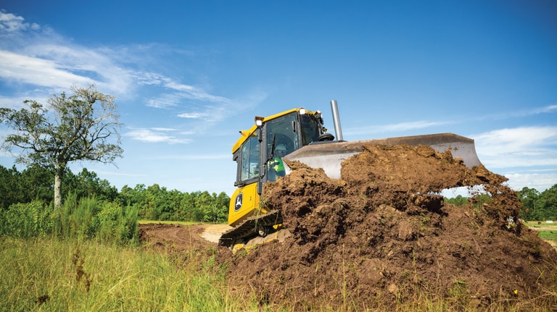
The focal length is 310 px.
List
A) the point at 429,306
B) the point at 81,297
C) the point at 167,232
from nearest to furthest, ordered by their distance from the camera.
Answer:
the point at 429,306
the point at 81,297
the point at 167,232

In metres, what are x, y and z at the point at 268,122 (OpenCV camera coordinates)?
(-0.21, -0.71, 6.64)

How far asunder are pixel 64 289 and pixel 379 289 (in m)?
4.07

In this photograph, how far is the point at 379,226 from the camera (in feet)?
12.1

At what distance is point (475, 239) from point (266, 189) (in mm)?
2686

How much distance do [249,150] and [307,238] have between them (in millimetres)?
3617

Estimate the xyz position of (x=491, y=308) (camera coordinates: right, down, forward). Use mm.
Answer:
(2143, 1533, 3160)

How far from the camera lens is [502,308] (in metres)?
3.16

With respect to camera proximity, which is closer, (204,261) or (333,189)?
(333,189)

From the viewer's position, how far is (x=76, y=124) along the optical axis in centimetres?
2397

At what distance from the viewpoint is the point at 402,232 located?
3.61 m

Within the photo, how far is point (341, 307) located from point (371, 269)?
518 mm

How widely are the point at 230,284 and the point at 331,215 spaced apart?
5.84ft

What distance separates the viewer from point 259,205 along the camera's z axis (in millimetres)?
5590

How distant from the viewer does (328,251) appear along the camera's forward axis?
3783 millimetres

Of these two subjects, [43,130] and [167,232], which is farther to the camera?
[43,130]

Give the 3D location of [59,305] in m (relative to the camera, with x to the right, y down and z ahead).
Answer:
(-2.66, 1.82, 3.82)

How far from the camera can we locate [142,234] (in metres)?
14.7

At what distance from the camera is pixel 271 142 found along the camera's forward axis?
6473 mm

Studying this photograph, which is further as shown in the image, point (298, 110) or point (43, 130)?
point (43, 130)

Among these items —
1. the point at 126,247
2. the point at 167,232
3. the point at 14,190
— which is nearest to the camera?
the point at 126,247

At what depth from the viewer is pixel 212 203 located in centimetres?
3584

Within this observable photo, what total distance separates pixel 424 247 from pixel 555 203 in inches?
1136
